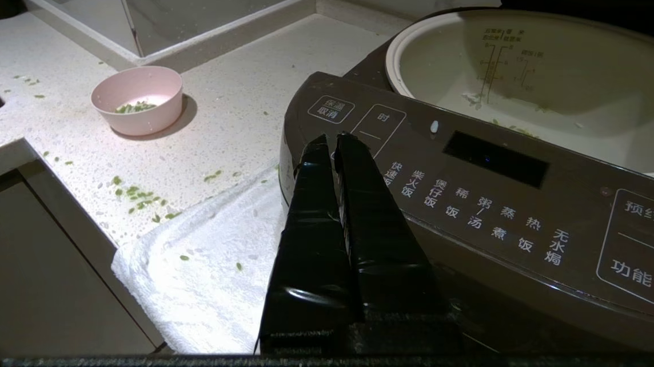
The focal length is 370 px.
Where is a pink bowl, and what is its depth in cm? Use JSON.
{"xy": [148, 83], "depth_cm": 54.8}
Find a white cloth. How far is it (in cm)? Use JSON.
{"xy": [199, 296], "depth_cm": 32.3}
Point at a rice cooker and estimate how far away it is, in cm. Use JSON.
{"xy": [506, 108], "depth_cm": 40.4}
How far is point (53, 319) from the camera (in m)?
0.696
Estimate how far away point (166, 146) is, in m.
0.481
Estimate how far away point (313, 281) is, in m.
0.076
